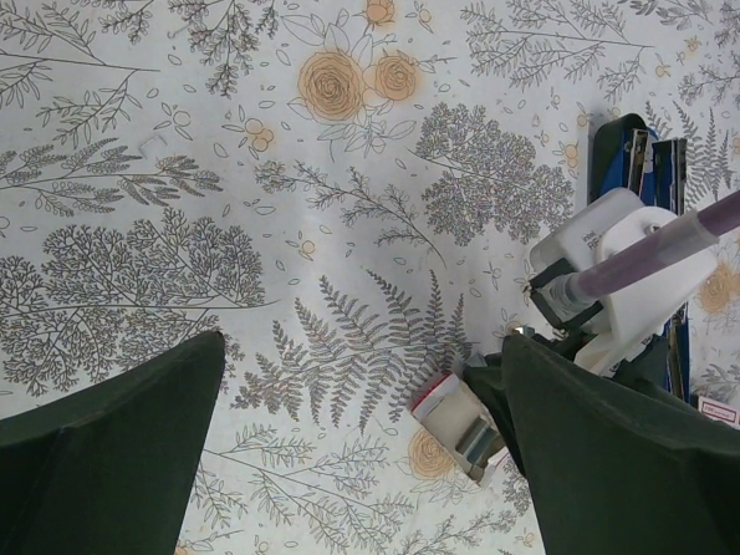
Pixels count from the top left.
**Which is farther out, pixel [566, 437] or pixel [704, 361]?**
Pixel [704, 361].

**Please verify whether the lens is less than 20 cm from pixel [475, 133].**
No.

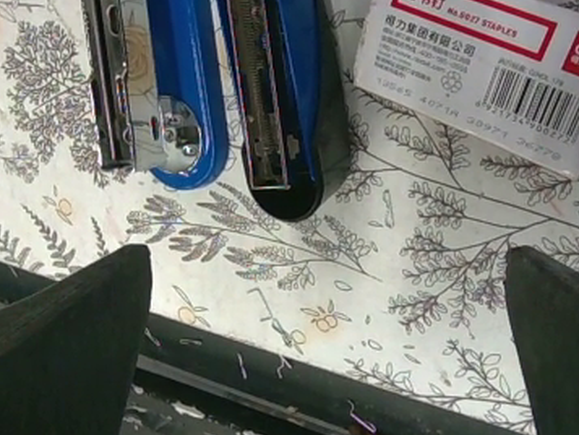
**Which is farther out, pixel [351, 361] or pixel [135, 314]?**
Pixel [351, 361].

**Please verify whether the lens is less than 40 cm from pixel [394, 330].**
Yes.

